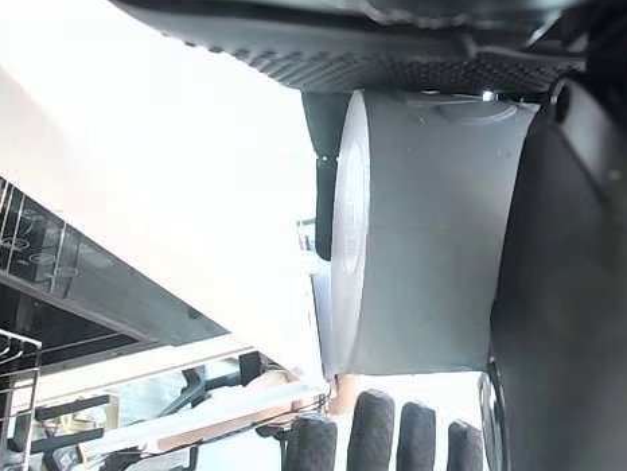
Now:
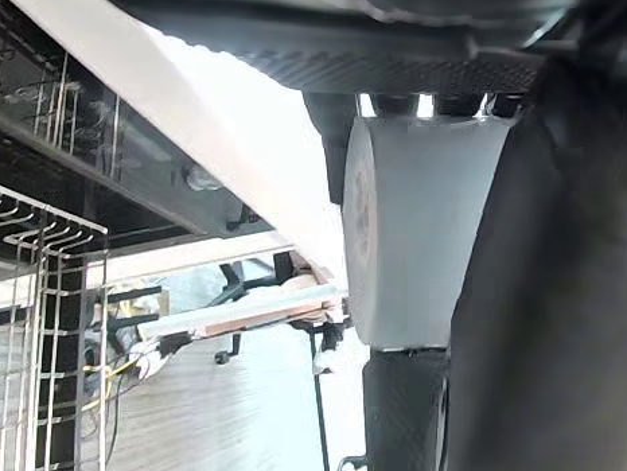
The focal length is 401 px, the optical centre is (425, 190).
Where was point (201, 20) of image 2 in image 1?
on the gripper
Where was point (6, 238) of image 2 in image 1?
out of view
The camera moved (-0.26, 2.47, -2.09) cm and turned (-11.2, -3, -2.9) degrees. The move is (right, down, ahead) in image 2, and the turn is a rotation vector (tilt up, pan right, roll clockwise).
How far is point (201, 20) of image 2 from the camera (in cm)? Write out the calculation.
Match in image 1: it moves with the camera, so can't triangulate
Estimated depth ≈ 5.0 cm
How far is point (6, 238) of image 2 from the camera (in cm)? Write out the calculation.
Match in image 1: out of view, so can't triangulate
Estimated depth ≈ 45.3 cm
